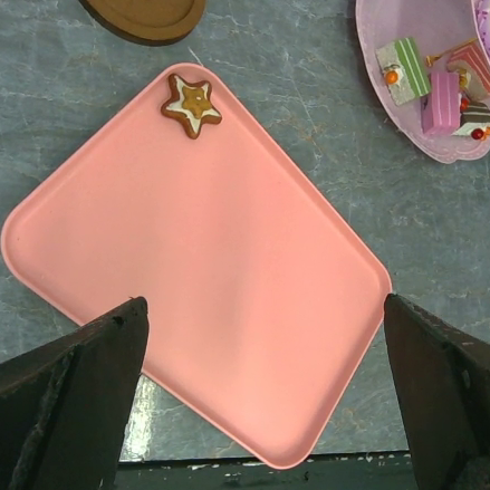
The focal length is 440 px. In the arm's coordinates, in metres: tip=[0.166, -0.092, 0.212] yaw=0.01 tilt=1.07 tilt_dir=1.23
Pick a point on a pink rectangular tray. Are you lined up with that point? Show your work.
Pink rectangular tray: at (265, 290)
Spot straight below the gripper: (120, 305)
Gap right in the picture ≈ 0.124 m
Gap up in the picture ≈ 0.012 m
Picture right, in the arm's axes = (cos(yaw), sin(yaw)) = (cos(0.01), sin(0.01)) = (1.000, 0.010)
Picture up, in the arm's axes = (-sin(yaw), cos(yaw)) = (-0.010, 1.000)
Move = gap right × picture right + gap up × picture up = 0.124 × (1.000, 0.010) + 0.012 × (-0.010, 1.000) = (0.124, 0.013) m
New position = tip + move = (0.166, -0.092) + (0.124, 0.013) = (0.290, -0.079) m
Distance to move = √(0.124² + 0.013²) = 0.125 m
Lined up (within 0.02 m)? 0.125 ≥ 0.02, so no
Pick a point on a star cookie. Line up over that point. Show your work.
Star cookie: at (190, 107)
Spot straight below the gripper: (120, 305)
Gap right in the picture ≈ 0.045 m
Gap up in the picture ≈ 0.156 m
Picture right, in the arm's axes = (cos(yaw), sin(yaw)) = (cos(0.01), sin(0.01)) = (1.000, 0.010)
Picture up, in the arm's axes = (-sin(yaw), cos(yaw)) = (-0.010, 1.000)
Move = gap right × picture right + gap up × picture up = 0.045 × (1.000, 0.010) + 0.156 × (-0.010, 1.000) = (0.043, 0.156) m
New position = tip + move = (0.166, -0.092) + (0.043, 0.156) = (0.209, 0.064) m
Distance to move = √(0.043² + 0.156²) = 0.162 m
Lined up to begin with (within 0.02 m)? 0.162 ≥ 0.02, so no
